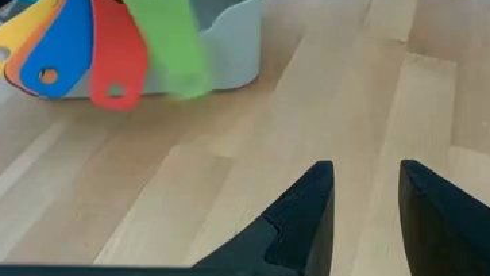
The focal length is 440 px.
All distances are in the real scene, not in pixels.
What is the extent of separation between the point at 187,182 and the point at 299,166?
0.245ft

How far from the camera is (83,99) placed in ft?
1.20

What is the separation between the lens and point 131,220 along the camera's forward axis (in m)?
0.29

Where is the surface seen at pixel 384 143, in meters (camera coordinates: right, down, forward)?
(0.100, 0.004, 0.306)

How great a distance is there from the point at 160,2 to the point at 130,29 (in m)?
0.03

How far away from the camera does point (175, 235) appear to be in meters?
0.28

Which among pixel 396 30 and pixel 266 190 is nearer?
pixel 266 190

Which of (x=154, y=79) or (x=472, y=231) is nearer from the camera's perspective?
(x=472, y=231)

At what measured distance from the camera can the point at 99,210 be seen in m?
0.29

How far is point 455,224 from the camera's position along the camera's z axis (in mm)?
68

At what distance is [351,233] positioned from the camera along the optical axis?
0.26 m

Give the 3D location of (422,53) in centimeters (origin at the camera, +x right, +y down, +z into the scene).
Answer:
(15.7, -7.5, 36.6)

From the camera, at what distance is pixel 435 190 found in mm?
82

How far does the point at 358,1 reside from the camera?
42.8 centimetres

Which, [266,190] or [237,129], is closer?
[266,190]

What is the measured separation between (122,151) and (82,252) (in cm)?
7.5
